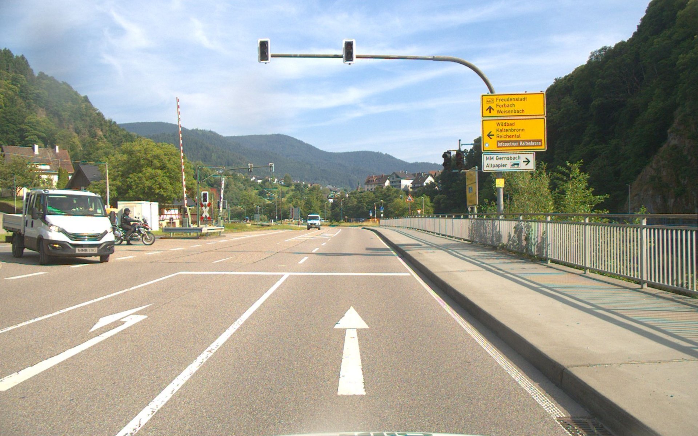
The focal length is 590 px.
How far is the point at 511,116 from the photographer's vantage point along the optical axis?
20303 millimetres

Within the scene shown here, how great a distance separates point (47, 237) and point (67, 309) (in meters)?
8.13

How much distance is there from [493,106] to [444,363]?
15405 mm

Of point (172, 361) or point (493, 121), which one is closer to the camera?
point (172, 361)

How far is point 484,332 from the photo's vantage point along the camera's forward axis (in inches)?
307

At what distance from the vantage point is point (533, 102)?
66.4ft

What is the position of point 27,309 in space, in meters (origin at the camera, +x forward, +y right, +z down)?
(9.63, -5.37, 1.48)

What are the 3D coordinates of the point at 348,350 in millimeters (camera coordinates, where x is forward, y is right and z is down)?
(6824, -78, 1508)

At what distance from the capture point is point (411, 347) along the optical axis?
6973mm

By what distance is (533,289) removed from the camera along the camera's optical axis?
10308 millimetres

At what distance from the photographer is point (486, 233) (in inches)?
842

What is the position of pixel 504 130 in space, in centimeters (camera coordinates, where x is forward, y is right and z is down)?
(2028, 517, -275)

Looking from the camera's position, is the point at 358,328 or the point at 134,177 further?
the point at 134,177

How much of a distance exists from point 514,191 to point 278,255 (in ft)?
30.6

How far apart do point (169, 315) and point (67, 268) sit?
9596 millimetres

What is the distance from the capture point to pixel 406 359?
631cm

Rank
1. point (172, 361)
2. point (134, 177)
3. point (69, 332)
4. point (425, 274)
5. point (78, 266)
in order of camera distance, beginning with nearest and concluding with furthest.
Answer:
point (172, 361) < point (69, 332) < point (425, 274) < point (78, 266) < point (134, 177)

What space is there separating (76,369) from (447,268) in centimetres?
1000

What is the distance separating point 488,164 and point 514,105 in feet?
6.96

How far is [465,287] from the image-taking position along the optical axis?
11.1m

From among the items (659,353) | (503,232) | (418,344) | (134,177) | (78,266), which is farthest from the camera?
(134,177)

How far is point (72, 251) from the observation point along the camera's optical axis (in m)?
17.4

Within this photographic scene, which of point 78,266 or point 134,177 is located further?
point 134,177
